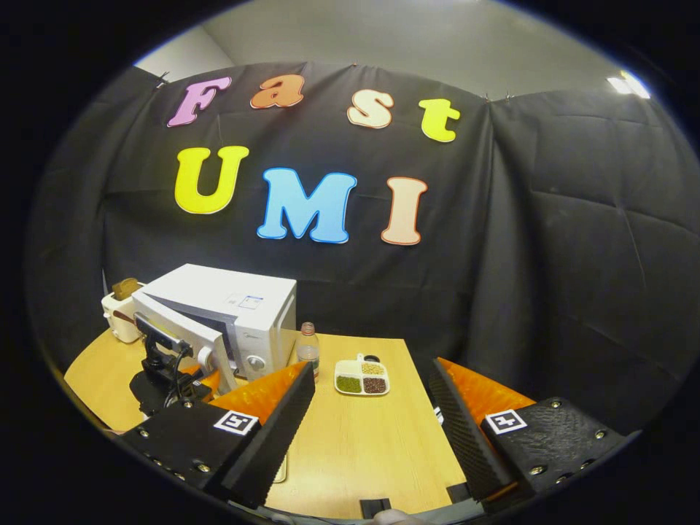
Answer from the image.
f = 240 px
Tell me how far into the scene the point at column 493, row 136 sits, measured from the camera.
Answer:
~80.4 centimeters
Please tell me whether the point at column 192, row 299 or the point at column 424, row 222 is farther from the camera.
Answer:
the point at column 424, row 222
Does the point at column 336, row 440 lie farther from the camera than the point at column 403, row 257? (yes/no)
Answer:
no
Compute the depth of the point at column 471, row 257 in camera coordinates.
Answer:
~94.1 centimeters
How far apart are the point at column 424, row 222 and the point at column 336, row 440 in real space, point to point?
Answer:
~89.4 centimeters
